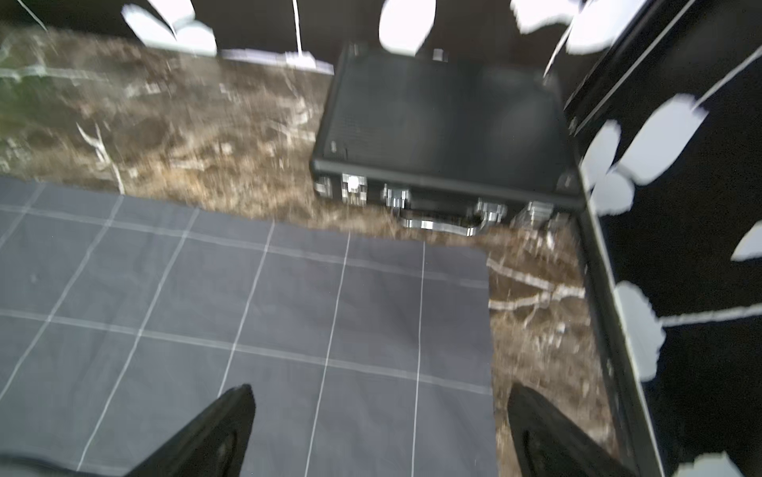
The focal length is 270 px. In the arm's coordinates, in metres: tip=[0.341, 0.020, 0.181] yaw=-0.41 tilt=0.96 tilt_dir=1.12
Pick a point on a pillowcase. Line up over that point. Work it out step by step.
Pillowcase: pixel (247, 309)
Where the gripper would land: (367, 397)
Offset right in the image ≈ -0.122 m
Offset up in the image ≈ 0.071 m
Image right, in the arm's axes = (cos(yaw), sin(yaw)) = (cos(-0.41), sin(-0.41)) = (0.917, -0.399)
Image up, in the arm's axes = (-sin(yaw), cos(yaw)) = (0.399, 0.917)
Move = offset right × image right + offset up × image up = -0.122 × (0.917, -0.399) + 0.071 × (0.399, 0.917) = (-0.084, 0.114) m
Goal = tip + move = (0.341, 0.020) + (-0.084, 0.114) = (0.257, 0.134) m
Distance to move = √((-0.084)² + 0.114²) = 0.142 m
Already lined up (within 0.02 m)? 0.142 ≥ 0.02, so no
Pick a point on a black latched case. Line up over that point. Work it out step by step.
Black latched case: pixel (445, 123)
Where the gripper would land: (367, 397)
Offset right in the image ≈ 0.082 m
Offset up in the image ≈ 0.261 m
Image right, in the arm's axes = (cos(yaw), sin(yaw)) = (cos(-0.41), sin(-0.41)) = (0.917, -0.399)
Image up, in the arm's axes = (-sin(yaw), cos(yaw)) = (0.399, 0.917)
Move = offset right × image right + offset up × image up = 0.082 × (0.917, -0.399) + 0.261 × (0.399, 0.917) = (0.179, 0.207) m
Goal = tip + move = (0.341, 0.020) + (0.179, 0.207) = (0.520, 0.227) m
Distance to move = √(0.179² + 0.207²) = 0.274 m
Already lined up (within 0.02 m)? 0.274 ≥ 0.02, so no
